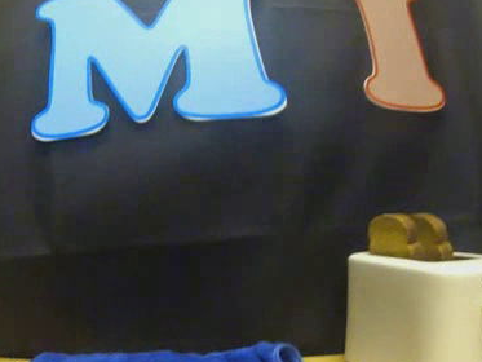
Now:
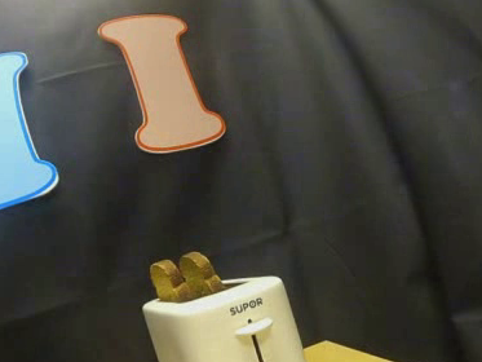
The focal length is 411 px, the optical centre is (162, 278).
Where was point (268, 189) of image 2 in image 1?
[474, 173]
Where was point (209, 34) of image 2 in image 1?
[431, 9]
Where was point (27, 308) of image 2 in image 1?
[218, 233]
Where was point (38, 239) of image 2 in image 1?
[248, 163]
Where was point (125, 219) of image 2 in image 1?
[342, 164]
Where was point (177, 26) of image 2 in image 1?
out of view
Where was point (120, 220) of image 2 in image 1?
[337, 164]
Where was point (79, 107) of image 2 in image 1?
[307, 42]
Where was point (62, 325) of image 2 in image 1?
[251, 259]
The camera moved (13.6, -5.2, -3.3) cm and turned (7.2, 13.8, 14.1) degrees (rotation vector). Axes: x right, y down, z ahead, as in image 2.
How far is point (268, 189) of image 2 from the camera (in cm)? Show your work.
In image 1: (474, 173)
Lens distortion: too large to triangulate
Depth by eye ≈ 67.1 cm
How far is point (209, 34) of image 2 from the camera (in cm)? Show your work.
In image 1: (431, 9)
Lens distortion: too large to triangulate
Depth by eye ≈ 68.1 cm
